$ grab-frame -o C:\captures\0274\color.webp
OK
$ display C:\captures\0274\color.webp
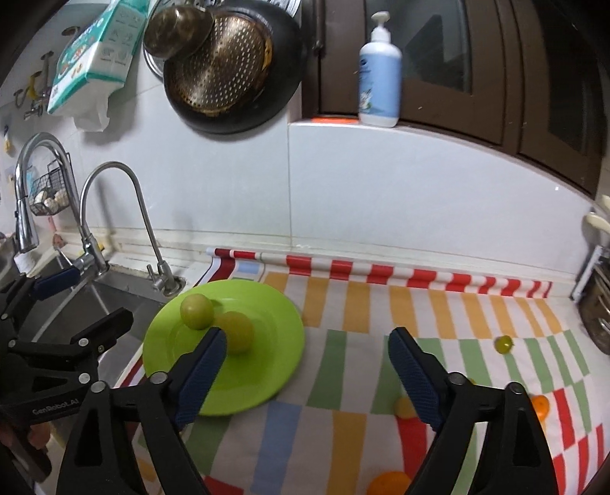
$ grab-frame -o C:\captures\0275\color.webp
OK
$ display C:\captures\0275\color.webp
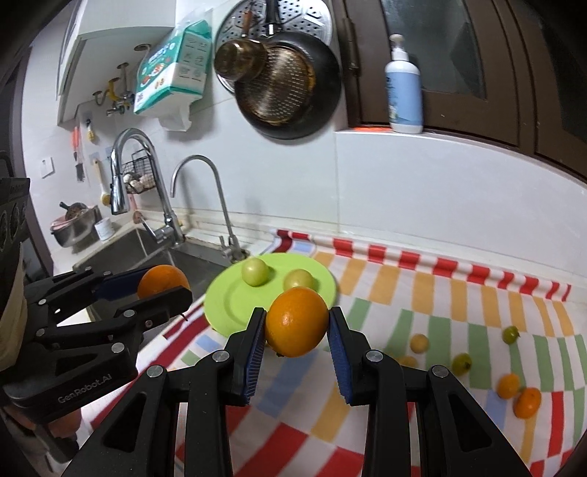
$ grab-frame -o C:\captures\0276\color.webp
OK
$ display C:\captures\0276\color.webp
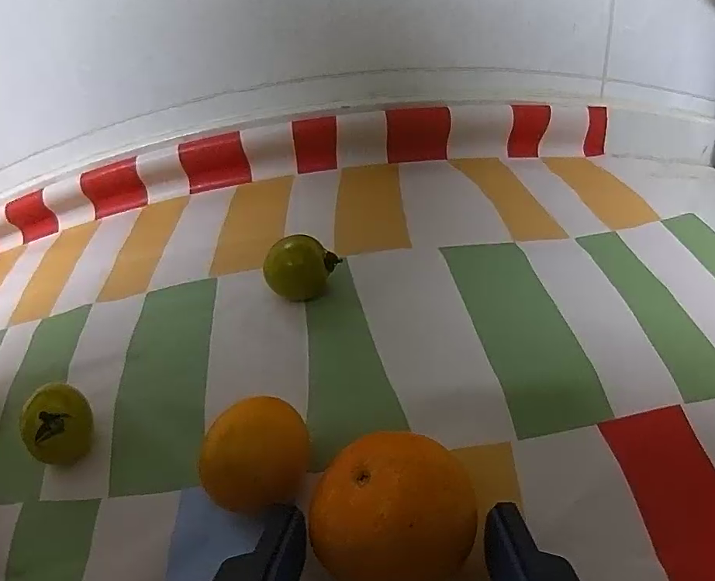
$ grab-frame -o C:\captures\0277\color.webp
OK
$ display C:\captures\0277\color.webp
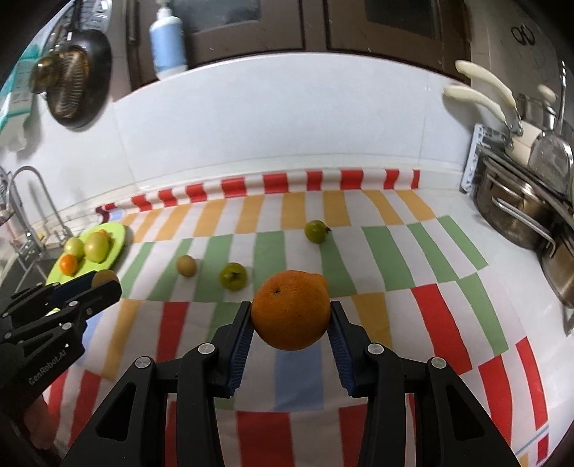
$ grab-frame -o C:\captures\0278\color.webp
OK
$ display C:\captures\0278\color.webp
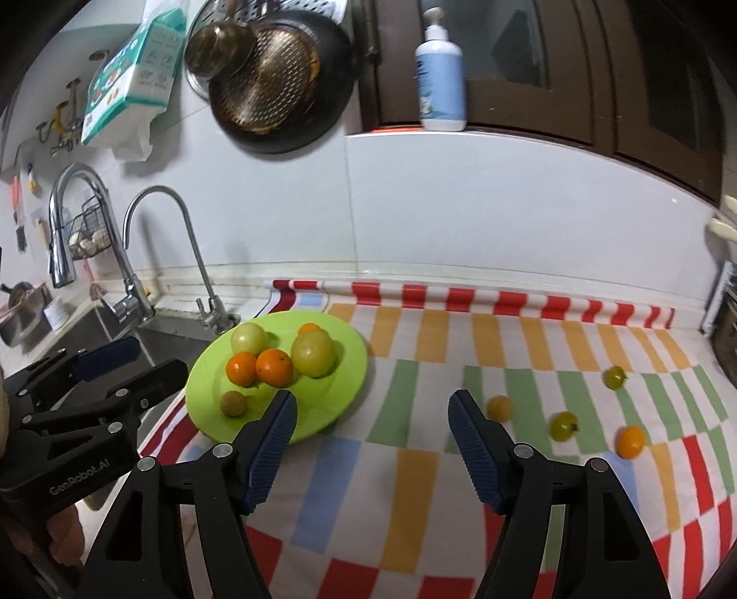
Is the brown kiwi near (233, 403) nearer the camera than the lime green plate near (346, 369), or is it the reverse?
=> The brown kiwi, by the look of it.
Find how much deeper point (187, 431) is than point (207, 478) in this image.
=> Depth difference is 7.4 inches.
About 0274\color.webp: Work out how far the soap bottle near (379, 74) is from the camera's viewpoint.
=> That's 9.8 inches.
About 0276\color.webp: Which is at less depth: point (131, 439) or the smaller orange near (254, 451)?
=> Pretty sure it's the smaller orange near (254, 451).
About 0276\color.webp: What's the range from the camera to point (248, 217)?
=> Its depth is about 10.9 inches.
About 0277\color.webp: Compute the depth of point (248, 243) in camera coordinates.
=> It's 11.5 inches away.
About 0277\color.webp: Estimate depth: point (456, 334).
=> I'd say 6.5 inches.
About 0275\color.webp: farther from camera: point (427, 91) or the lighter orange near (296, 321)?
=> Farther: point (427, 91)
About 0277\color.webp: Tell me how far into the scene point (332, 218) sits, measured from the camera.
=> Depth: 12.7 inches.
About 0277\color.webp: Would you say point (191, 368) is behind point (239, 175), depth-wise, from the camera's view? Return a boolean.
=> false
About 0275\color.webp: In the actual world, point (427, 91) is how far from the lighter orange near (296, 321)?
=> About 17.9 inches apart.
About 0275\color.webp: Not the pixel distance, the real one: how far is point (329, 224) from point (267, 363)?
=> About 12.1 inches.
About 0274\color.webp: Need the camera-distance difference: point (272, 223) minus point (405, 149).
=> About 4.1 inches.
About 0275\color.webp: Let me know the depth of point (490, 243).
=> The camera is 12.1 inches from point (490, 243).
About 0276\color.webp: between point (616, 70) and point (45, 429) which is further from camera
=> Farther: point (616, 70)
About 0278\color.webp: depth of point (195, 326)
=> 17.7 inches from the camera.
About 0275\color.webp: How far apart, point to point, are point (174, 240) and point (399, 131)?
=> About 26.5 inches.
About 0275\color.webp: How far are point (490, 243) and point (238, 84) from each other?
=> The distance is about 22.5 inches.
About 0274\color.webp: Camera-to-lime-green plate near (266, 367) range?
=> About 9.7 inches from the camera.
